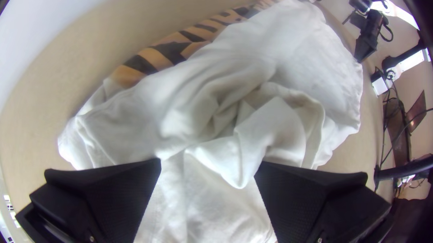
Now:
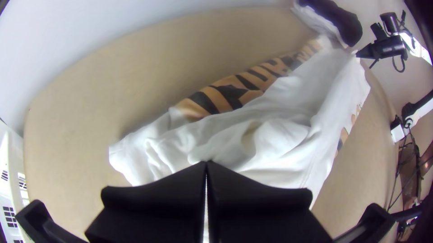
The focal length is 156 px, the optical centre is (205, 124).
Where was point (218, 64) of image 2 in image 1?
[161, 25]
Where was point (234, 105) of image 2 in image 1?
[175, 60]
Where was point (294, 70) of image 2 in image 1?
[249, 18]
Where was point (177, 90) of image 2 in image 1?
[118, 60]
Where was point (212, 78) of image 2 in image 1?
[155, 39]
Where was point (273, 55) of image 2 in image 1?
[226, 8]
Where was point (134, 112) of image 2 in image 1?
[78, 95]
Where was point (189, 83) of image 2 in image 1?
[130, 51]
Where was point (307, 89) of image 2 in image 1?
[267, 35]
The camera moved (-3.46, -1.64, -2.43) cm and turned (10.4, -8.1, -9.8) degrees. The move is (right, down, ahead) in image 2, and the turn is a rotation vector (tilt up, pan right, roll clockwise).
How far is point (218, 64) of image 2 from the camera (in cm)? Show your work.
Match in image 1: (161, 25)
Lens distortion: too large to triangulate
Depth ≈ 24.9 cm
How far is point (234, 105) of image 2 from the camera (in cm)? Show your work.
Match in image 1: (175, 60)
Lens distortion: too large to triangulate
Depth ≈ 18.1 cm
